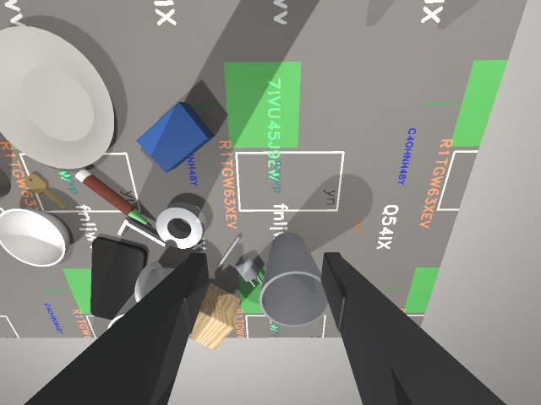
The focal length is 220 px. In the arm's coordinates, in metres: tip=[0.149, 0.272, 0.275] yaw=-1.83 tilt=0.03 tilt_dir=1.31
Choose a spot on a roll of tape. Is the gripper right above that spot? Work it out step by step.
Roll of tape: pixel (173, 232)
Where the gripper would land: (269, 175)
Gap right in the image ≈ -0.132 m
Gap up in the image ≈ -0.079 m
Image right, in the arm's axes = (cos(yaw), sin(yaw)) = (cos(-1.83), sin(-1.83)) = (-0.256, -0.967)
Image up, in the arm's axes = (-sin(yaw), cos(yaw)) = (0.967, -0.256)
Move = gap right × image right + gap up × image up = -0.132 × (-0.256, -0.967) + (-0.079) × (0.967, -0.256) = (-0.043, 0.148) m
New position = tip + move = (0.149, 0.272) + (-0.043, 0.148) = (0.106, 0.420) m
Length of the move = √((-0.043)² + 0.148²) = 0.154 m
Lined up (within 0.02 m)? 0.154 ≥ 0.02, so no
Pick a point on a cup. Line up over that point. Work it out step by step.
Cup: pixel (292, 290)
Where the gripper would land: (269, 175)
Gap right in the image ≈ 0.032 m
Gap up in the image ≈ -0.140 m
Image right, in the arm's axes = (cos(yaw), sin(yaw)) = (cos(-1.83), sin(-1.83)) = (-0.256, -0.967)
Image up, in the arm's axes = (-sin(yaw), cos(yaw)) = (0.967, -0.256)
Move = gap right × image right + gap up × image up = 0.032 × (-0.256, -0.967) + (-0.140) × (0.967, -0.256) = (-0.144, 0.005) m
New position = tip + move = (0.149, 0.272) + (-0.144, 0.005) = (0.005, 0.277) m
Length of the move = √((-0.144)² + 0.005²) = 0.144 m
Lined up before moving (within 0.02 m)? 0.144 ≥ 0.02, so no
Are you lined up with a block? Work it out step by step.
Block: pixel (176, 137)
Where the gripper would land: (269, 175)
Gap right in the image ≈ -0.102 m
Gap up in the image ≈ 0.049 m
Image right, in the arm's axes = (cos(yaw), sin(yaw)) = (cos(-1.83), sin(-1.83)) = (-0.256, -0.967)
Image up, in the arm's axes = (-sin(yaw), cos(yaw)) = (0.967, -0.256)
Move = gap right × image right + gap up × image up = -0.102 × (-0.256, -0.967) + 0.049 × (0.967, -0.256) = (0.073, 0.086) m
New position = tip + move = (0.149, 0.272) + (0.073, 0.086) = (0.222, 0.358) m
Length of the move = √(0.073² + 0.086²) = 0.113 m
Lined up (within 0.02 m)? 0.113 ≥ 0.02, so no
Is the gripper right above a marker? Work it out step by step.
Marker: pixel (110, 196)
Where the gripper would land: (269, 175)
Gap right in the image ≈ -0.206 m
Gap up in the image ≈ -0.027 m
Image right, in the arm's axes = (cos(yaw), sin(yaw)) = (cos(-1.83), sin(-1.83)) = (-0.256, -0.967)
Image up, in the arm's axes = (-sin(yaw), cos(yaw)) = (0.967, -0.256)
Move = gap right × image right + gap up × image up = -0.206 × (-0.256, -0.967) + (-0.027) × (0.967, -0.256) = (0.027, 0.206) m
New position = tip + move = (0.149, 0.272) + (0.027, 0.206) = (0.176, 0.478) m
Length of the move = √(0.027² + 0.206²) = 0.208 m
Lined up (within 0.02 m)? 0.208 ≥ 0.02, so no
